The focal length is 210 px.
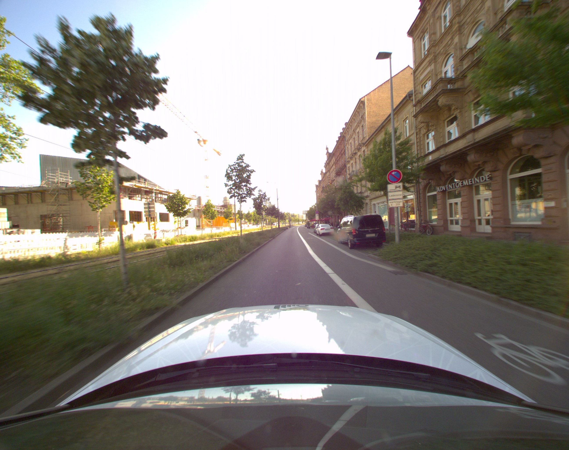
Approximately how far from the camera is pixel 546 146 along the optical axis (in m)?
8.87

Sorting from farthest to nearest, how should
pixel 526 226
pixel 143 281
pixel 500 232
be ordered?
pixel 500 232, pixel 526 226, pixel 143 281

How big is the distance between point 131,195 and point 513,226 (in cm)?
5996

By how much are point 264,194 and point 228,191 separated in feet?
32.0

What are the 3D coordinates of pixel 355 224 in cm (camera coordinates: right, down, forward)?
(371, 7, 1178)

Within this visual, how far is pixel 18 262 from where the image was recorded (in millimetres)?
9390

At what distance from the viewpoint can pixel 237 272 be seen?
6.59 m

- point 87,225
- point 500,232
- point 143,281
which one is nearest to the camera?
point 143,281

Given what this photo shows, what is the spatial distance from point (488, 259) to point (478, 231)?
1053 centimetres

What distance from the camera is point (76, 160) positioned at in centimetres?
410

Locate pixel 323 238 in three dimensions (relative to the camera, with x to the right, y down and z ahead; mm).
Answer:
(3309, 1345, 19867)

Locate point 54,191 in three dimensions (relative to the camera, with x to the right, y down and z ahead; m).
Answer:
(-41.70, -5.60, 37.96)

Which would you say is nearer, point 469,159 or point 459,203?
point 469,159

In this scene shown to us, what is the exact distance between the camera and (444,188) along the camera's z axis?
15.3 metres

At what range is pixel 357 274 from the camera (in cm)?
613

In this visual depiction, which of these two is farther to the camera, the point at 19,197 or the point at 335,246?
the point at 19,197

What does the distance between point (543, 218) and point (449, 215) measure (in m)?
6.22

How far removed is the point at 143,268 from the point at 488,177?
16.0 metres

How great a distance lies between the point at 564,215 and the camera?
8.74 meters

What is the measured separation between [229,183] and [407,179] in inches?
457

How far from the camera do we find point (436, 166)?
50.4 ft

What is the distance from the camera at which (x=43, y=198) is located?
41.5 m

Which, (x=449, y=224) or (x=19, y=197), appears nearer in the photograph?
(x=449, y=224)
